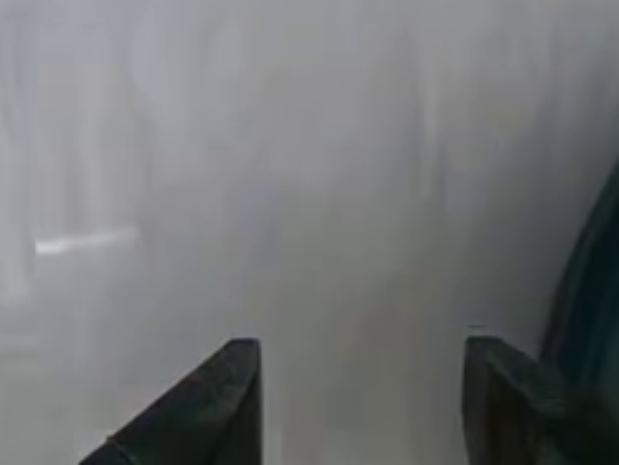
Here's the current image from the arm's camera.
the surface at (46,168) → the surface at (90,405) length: 5 cm
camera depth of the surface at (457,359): 16 cm
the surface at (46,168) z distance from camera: 16 cm
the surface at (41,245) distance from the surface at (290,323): 5 cm
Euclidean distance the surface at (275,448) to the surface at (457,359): 4 cm
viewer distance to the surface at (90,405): 16 cm
